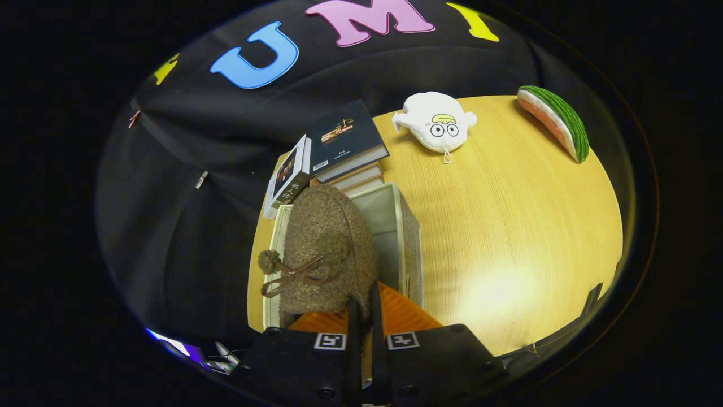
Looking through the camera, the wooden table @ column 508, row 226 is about 267 mm away.
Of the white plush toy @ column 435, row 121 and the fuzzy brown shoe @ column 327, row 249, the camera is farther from the white plush toy.
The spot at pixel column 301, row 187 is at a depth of 446 mm.
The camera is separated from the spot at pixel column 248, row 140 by 657 mm.
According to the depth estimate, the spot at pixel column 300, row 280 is 110 mm from the camera.
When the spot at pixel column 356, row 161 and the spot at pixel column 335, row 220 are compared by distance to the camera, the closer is the spot at pixel column 335, row 220.
